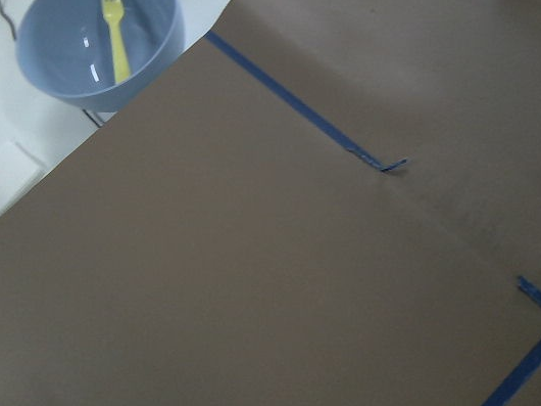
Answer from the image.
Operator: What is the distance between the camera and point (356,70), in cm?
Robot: Depth: 42.5 centimeters.
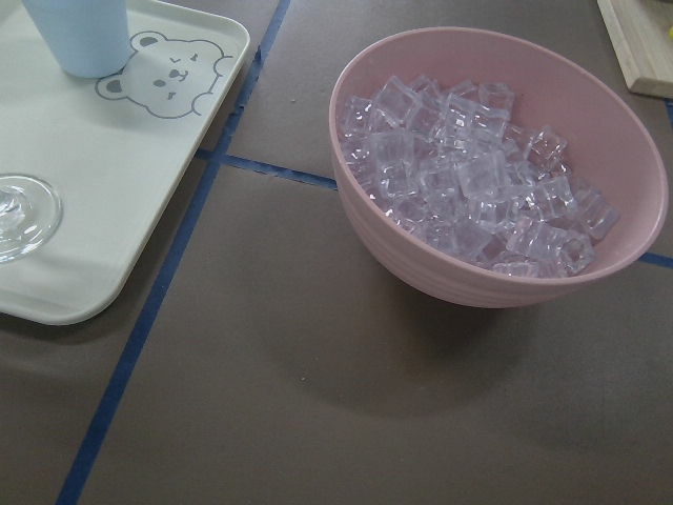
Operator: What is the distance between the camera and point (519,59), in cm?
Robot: Depth: 34.3 centimeters.
